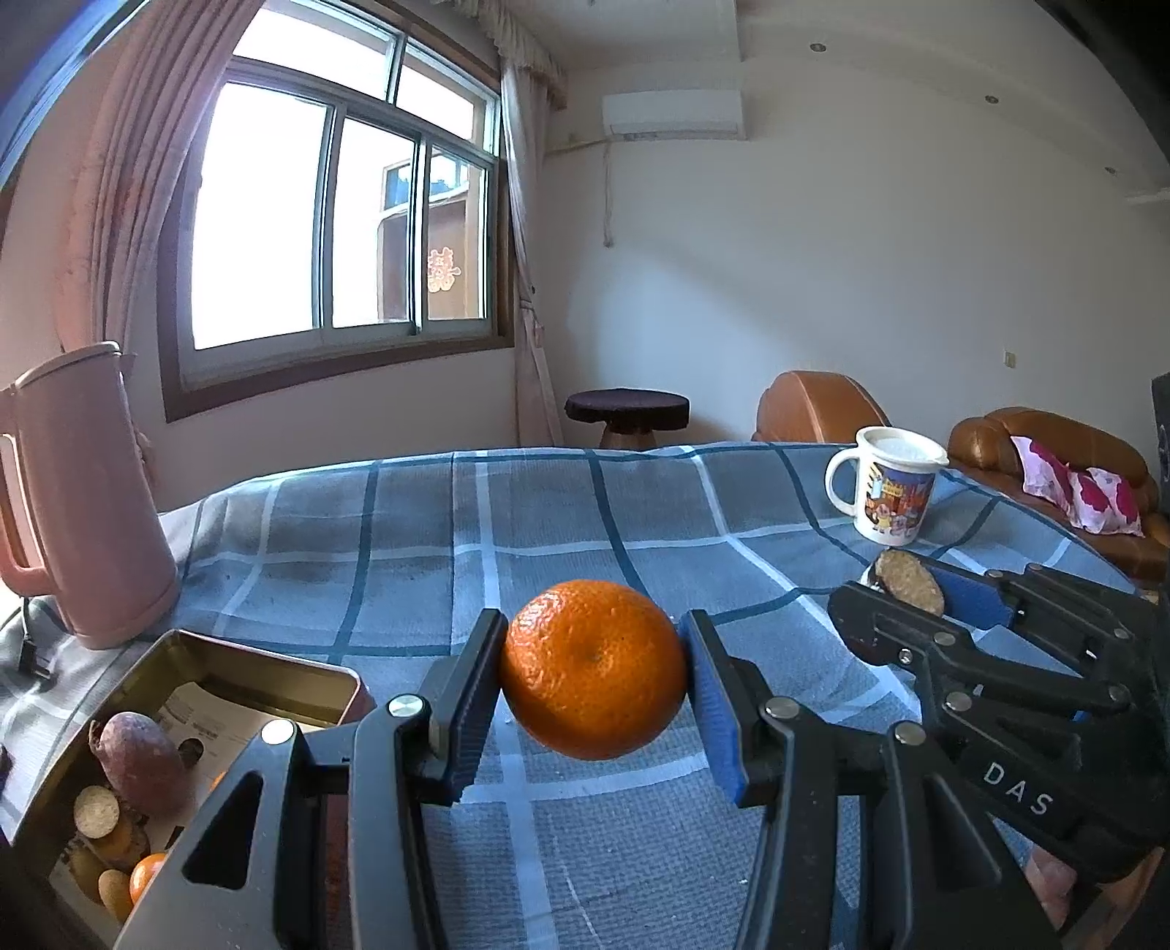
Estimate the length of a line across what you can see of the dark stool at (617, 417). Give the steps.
Actual size: about 57.3 cm
Endpoints: (567, 414), (687, 422)
Size in pixels = sqrt((687 - 567)^2 + (422 - 414)^2) = 120 px
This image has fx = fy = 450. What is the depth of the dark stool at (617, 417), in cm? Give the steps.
Depth = focal length * actual size / size in pixels = 450 * 57.3 / 120 = 214.9 cm
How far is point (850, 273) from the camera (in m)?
1.891
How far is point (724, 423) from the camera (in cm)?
244.6
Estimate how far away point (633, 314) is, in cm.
237.7
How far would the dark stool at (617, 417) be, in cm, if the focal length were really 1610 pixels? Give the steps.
Depth = focal length * actual size / size in pixels = 1610 * 57.3 / 120 = 768.8 cm
